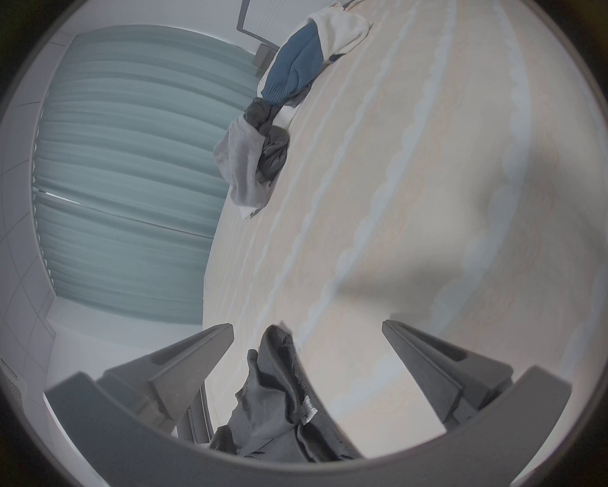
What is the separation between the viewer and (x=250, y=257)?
0.32 metres

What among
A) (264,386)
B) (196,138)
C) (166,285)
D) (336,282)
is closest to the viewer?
(336,282)

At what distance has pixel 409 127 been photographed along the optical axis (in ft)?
0.32

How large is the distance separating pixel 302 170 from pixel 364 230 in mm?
148

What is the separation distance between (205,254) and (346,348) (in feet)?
6.00

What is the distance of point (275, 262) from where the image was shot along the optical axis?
23.1 cm

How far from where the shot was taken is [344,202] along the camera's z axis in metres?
0.14

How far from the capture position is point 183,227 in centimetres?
135.5

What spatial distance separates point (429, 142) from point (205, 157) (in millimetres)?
1537

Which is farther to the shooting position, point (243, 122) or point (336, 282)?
point (243, 122)

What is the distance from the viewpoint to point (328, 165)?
6.91 inches

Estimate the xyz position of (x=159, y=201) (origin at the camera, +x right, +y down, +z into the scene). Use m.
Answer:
(-1.277, -0.376, 1.138)

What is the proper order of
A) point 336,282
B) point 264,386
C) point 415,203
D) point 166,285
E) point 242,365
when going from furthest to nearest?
point 166,285
point 242,365
point 264,386
point 336,282
point 415,203

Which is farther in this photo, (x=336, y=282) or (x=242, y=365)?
(x=242, y=365)

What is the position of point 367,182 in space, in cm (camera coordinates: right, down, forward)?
(5.3, -5.1, 12.8)

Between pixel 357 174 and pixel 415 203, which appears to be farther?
pixel 357 174

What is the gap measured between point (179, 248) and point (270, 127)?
1661 mm

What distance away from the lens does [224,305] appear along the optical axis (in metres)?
0.46

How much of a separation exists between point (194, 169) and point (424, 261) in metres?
1.59

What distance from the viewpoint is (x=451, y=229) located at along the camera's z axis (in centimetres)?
7.2

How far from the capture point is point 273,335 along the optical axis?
0.18 meters

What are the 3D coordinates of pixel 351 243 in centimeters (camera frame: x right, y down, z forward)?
(3.9, -0.1, 13.1)

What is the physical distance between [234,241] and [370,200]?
471 millimetres
